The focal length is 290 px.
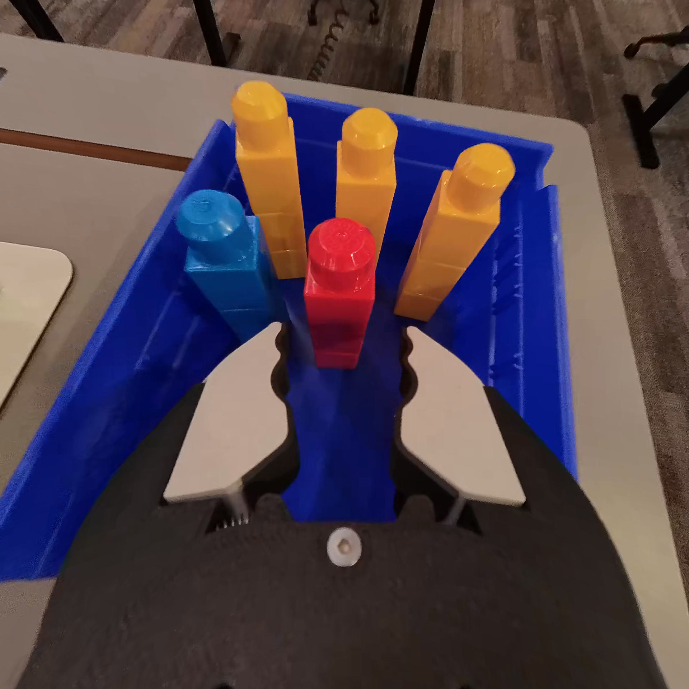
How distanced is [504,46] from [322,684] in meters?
2.823

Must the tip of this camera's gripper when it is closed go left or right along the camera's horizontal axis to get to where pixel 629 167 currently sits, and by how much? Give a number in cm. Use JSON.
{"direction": "right", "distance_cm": 147.2}

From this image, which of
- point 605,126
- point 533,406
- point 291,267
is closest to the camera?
point 533,406

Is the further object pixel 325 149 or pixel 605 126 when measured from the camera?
pixel 605 126

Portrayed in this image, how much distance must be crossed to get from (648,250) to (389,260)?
5.639 feet

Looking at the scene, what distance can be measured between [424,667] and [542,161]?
10.10 inches

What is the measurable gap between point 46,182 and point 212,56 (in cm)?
188.3

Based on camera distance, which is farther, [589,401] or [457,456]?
[589,401]

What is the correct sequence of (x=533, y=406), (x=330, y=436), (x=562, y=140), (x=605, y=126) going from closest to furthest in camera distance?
(x=533, y=406) → (x=330, y=436) → (x=562, y=140) → (x=605, y=126)

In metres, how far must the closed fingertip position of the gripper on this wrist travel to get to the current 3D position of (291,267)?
0.125

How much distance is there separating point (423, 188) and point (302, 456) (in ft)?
0.739

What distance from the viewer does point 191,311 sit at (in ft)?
0.595

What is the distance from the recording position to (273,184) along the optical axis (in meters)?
0.170

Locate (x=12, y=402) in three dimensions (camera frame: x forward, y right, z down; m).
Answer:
(0.214, -0.246, 0.043)

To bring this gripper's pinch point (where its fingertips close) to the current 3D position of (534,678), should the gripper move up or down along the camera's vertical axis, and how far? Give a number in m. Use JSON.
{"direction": "down", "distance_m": 0.051}

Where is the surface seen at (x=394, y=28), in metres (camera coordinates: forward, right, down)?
(1.835, 0.316, -2.003)

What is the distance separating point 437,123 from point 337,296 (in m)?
0.157

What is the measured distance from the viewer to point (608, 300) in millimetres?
267

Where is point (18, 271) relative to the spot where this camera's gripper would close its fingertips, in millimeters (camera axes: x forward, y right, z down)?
(102, -279, -55)

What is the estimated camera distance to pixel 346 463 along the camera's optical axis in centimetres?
21.0

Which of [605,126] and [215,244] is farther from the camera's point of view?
[605,126]

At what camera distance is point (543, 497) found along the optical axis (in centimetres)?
6.2

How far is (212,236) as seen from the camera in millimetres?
115

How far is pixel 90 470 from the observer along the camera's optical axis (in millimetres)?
132

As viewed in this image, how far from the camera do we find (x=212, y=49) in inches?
58.83

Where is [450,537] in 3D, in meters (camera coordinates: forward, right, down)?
(0.052, 0.019, 0.034)

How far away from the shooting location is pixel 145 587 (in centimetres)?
4.5
